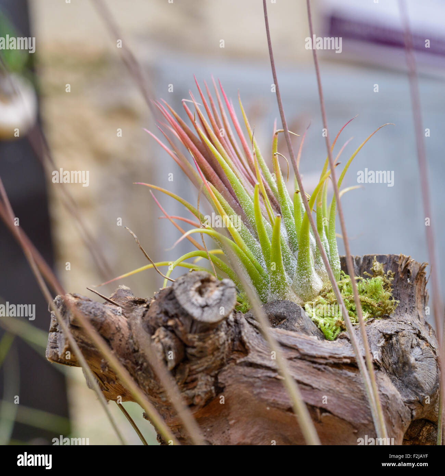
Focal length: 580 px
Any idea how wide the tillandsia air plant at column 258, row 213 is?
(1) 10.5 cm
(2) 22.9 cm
1

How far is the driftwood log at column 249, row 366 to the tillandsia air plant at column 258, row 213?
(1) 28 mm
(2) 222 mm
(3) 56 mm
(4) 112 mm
3

